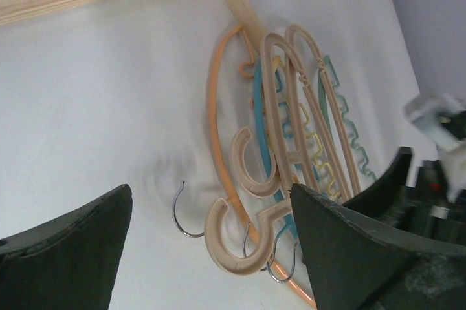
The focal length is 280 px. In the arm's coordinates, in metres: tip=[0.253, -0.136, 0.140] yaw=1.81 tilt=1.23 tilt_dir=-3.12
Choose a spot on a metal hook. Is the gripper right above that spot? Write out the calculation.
Metal hook: at (187, 234)
Spot straight below the gripper: (137, 209)
Offset right in the image ≈ 0.052 m
Offset up in the image ≈ -0.022 m
Image right, in the arm's axes = (cos(yaw), sin(yaw)) = (cos(1.81), sin(1.81)) = (-0.237, 0.972)
Image up, in the arm's axes = (-sin(yaw), cos(yaw)) = (-0.972, -0.237)
Move = offset right * image right + offset up * image up = 0.052 * (-0.237, 0.972) + (-0.022) * (-0.972, -0.237) = (0.009, 0.056) m
Goal = tip + move = (0.253, -0.136) + (0.009, 0.056) = (0.262, -0.080) m
Length of the move = sqrt(0.009^2 + 0.056^2) = 0.057 m
Lined up (within 0.02 m)? 0.057 >= 0.02, so no
